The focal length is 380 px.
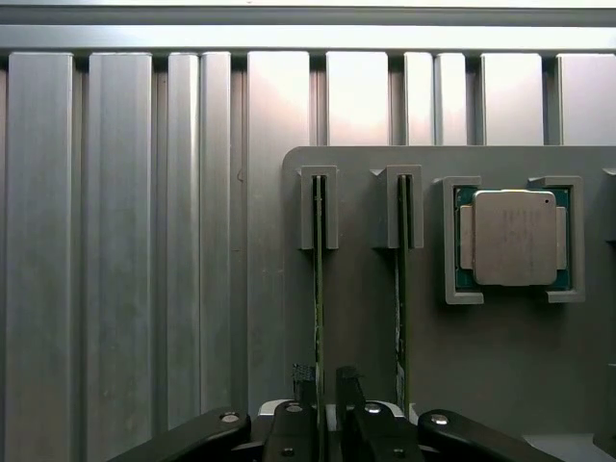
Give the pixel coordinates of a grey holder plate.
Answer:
(365, 327)

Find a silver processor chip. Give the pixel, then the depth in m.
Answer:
[514,238], 0.168 m

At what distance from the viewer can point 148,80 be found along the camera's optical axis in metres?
0.189

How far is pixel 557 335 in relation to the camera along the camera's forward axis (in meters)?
0.182

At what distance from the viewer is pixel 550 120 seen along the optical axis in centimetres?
19.4

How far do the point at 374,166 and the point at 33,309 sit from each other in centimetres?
18.2

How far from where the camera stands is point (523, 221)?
16.8 centimetres

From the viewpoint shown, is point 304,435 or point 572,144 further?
point 572,144

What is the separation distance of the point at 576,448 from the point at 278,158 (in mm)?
196

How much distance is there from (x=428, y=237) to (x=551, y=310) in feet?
0.230

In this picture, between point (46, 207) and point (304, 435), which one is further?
point (46, 207)

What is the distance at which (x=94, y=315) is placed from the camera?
0.609 feet

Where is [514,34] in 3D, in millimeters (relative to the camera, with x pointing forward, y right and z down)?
(194, 107, -104)

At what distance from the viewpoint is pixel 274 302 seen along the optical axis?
185mm

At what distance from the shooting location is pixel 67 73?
18.8 cm

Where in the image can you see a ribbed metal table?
(125, 240)

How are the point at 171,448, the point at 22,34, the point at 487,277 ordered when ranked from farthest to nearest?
the point at 22,34
the point at 487,277
the point at 171,448

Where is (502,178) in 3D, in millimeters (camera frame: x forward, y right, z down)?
(184, 95, -28)

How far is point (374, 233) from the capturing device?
7.09 inches

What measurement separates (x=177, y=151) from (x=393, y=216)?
110 millimetres
